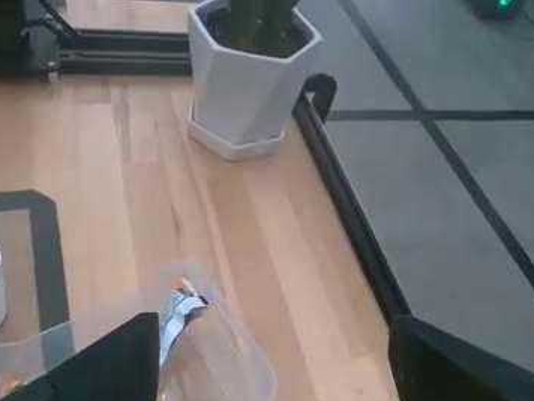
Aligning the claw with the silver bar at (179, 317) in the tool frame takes 0.051 m to the left and 0.119 m down.
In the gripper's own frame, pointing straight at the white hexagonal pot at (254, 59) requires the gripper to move up.
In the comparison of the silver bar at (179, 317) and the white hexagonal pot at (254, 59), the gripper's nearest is the silver bar.
